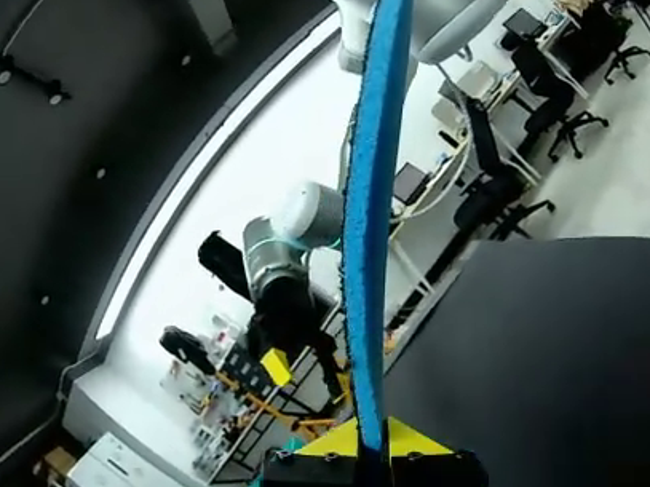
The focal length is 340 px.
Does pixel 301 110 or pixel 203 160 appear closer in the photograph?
pixel 203 160

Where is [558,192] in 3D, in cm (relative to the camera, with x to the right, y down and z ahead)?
(177.8, -46.5, 215.6)

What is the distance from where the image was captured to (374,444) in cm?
8.7

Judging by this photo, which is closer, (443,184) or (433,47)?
(433,47)

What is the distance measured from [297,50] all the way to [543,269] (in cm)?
319.7

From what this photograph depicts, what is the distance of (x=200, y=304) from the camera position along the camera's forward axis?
3266 mm

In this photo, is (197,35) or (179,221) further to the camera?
(179,221)

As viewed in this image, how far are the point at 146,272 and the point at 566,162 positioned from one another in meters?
4.25

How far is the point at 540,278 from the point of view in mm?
535

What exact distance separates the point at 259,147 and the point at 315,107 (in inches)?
27.23

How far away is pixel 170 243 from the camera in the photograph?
331.8 cm

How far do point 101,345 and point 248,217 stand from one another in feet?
7.80

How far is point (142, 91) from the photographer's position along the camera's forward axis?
261.9cm

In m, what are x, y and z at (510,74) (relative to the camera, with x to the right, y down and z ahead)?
(1.994, -2.037, 3.096)

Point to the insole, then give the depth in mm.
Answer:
[371,203], 70 mm

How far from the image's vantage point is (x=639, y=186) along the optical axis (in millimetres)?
1297

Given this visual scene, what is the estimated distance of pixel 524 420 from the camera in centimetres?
34.7

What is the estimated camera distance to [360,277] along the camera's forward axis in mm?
74
